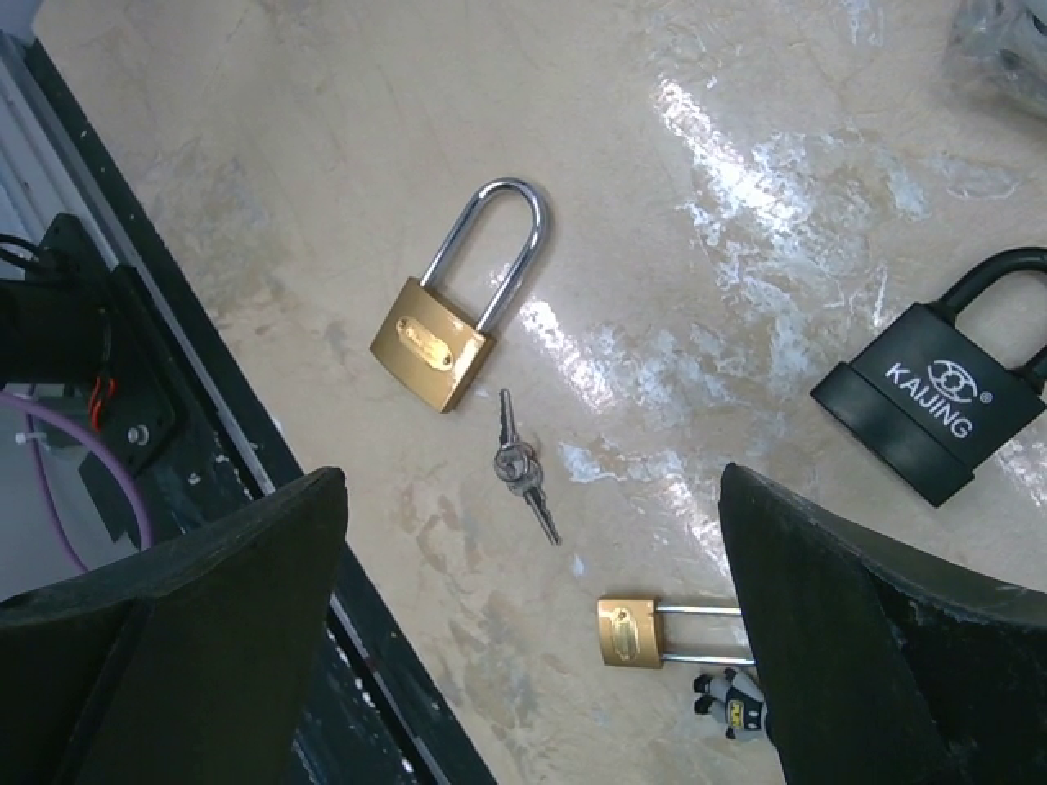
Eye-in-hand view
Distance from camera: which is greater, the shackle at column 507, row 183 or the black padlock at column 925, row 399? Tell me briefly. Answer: The shackle.
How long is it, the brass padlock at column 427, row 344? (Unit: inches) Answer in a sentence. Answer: My estimate is 4.5 in.
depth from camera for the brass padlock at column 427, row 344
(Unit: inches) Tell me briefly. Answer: Maybe 12.4 in.
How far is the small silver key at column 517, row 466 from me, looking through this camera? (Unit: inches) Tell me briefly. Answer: 12.1 in from the camera.
